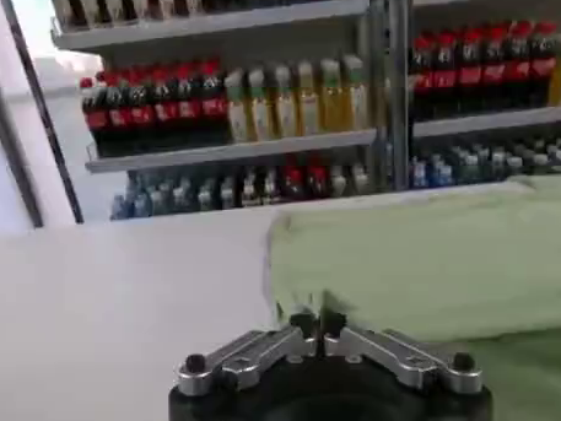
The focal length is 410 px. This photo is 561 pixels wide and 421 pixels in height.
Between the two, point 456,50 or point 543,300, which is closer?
point 543,300

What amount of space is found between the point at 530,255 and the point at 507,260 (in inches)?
0.93

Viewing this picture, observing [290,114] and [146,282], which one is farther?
[290,114]

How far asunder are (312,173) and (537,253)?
0.946 metres

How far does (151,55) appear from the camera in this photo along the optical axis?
1.437m

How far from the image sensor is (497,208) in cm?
45.0

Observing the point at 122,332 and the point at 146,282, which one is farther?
the point at 146,282

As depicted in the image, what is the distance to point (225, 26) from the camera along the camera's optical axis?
113.4cm

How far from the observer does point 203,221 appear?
1.769ft

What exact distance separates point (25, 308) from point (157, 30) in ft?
3.139

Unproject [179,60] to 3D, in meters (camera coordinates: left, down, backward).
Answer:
(0.347, -0.517, -1.420)

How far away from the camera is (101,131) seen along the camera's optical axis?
1.244 meters

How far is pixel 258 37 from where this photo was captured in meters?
1.391

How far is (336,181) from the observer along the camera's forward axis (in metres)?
1.281

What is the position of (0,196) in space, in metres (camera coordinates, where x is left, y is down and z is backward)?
(1.343, -0.065, -1.973)

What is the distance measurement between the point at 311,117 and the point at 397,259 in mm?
888

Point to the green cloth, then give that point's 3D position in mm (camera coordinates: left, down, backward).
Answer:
(475, 260), at (-183, 47, -371)

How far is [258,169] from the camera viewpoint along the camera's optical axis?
146.5 cm
